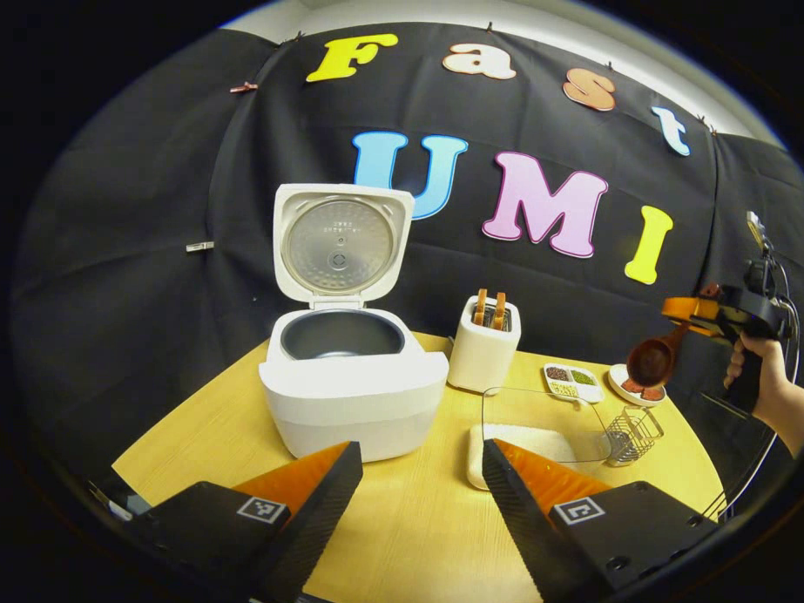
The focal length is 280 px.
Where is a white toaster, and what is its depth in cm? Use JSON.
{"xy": [483, 346], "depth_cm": 51.6}
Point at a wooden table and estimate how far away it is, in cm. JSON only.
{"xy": [418, 531], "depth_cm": 26.3}
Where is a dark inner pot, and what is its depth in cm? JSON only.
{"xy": [341, 335], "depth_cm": 53.2}
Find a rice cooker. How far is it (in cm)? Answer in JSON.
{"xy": [353, 396], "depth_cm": 26.7}
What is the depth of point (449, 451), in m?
0.41
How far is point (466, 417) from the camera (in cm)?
49.6
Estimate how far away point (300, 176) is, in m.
0.68
